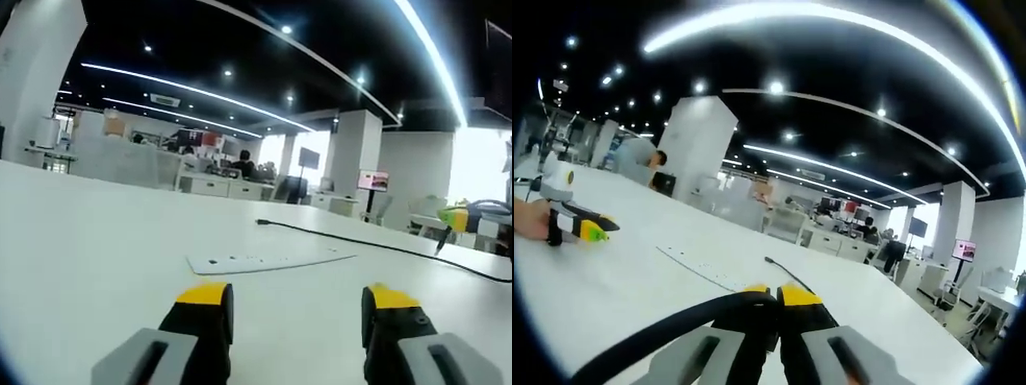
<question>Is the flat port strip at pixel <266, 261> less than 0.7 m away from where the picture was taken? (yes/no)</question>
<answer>Yes</answer>
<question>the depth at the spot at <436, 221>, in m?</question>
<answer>1.44 m or so.</answer>
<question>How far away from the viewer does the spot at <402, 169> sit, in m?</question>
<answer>About 4.40 m from the camera.</answer>
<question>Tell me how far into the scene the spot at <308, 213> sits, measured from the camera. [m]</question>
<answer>The camera is 0.88 m from the spot at <308, 213>.</answer>
